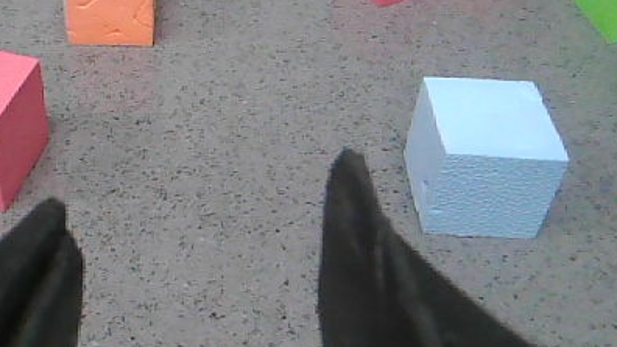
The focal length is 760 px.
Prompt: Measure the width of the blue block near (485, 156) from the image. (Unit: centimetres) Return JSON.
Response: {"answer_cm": 9}

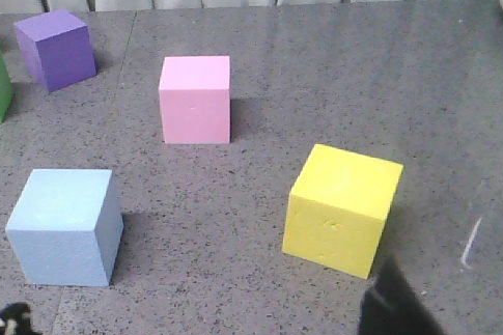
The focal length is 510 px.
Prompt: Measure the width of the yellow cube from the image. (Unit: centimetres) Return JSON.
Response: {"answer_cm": 6}

